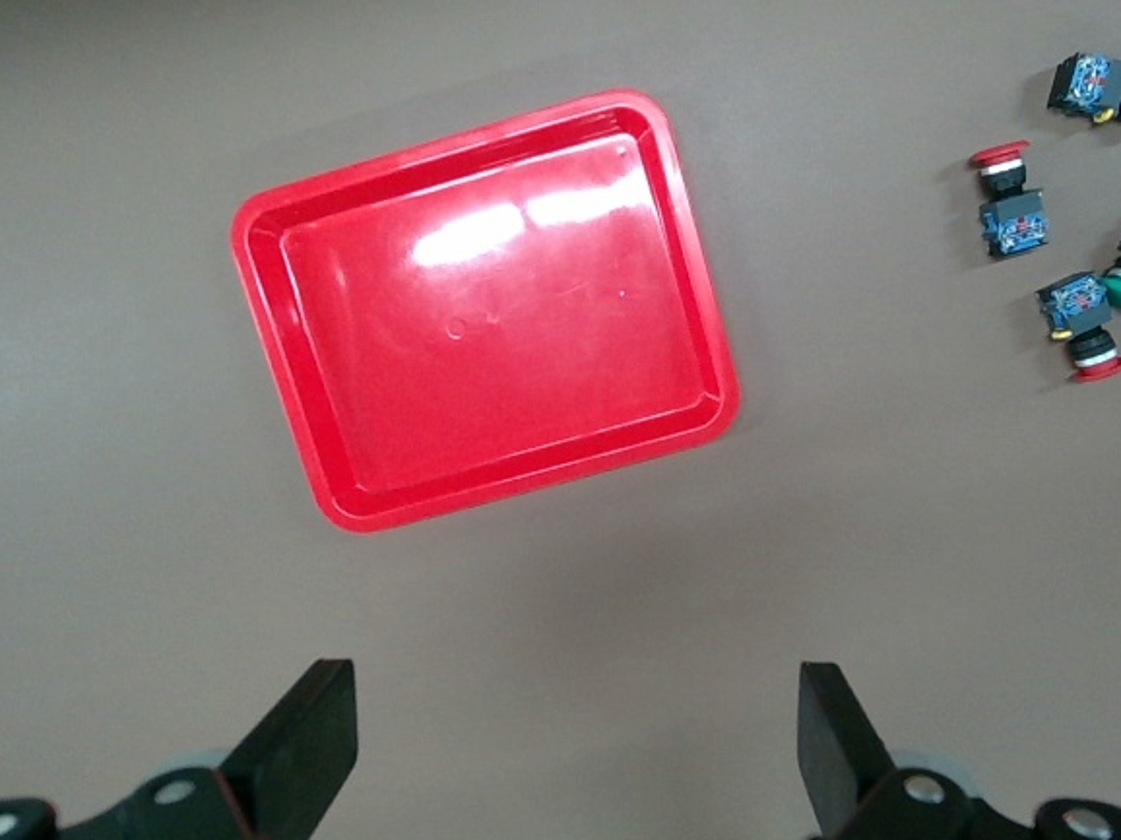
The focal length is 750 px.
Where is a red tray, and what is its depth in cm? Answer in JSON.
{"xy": [485, 309], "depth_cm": 57.7}
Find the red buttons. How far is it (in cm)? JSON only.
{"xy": [1009, 212], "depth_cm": 54.2}
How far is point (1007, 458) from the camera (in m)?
0.590
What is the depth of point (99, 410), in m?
0.591
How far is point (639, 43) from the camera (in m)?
0.552
